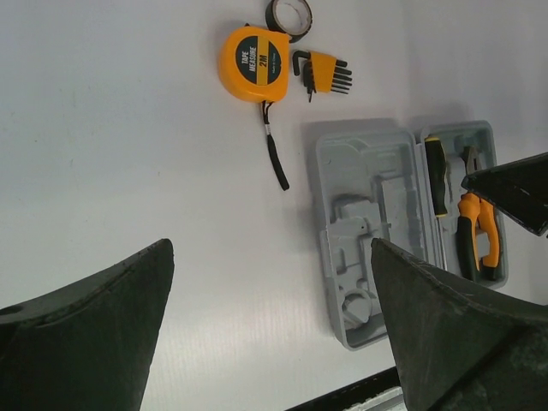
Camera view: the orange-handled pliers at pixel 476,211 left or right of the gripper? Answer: right
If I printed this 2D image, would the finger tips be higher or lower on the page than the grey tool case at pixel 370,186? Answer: lower
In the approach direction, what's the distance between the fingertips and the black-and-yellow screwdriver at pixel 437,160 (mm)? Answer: ~177mm
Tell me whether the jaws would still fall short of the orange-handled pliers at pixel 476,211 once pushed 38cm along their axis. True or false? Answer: false
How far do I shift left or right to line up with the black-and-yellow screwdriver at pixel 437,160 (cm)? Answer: right: 17.2cm
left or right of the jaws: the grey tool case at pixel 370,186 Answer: right
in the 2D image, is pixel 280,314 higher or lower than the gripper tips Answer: lower
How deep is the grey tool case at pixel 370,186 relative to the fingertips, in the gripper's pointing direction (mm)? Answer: ~147mm
